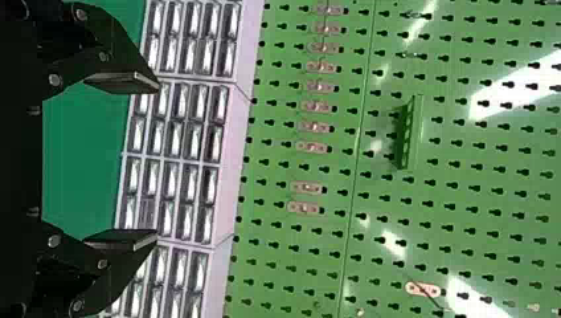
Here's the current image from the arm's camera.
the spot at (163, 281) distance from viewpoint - 56 centimeters
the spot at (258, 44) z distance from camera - 73 centimeters
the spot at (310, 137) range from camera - 70 centimeters
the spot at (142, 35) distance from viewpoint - 60 centimeters
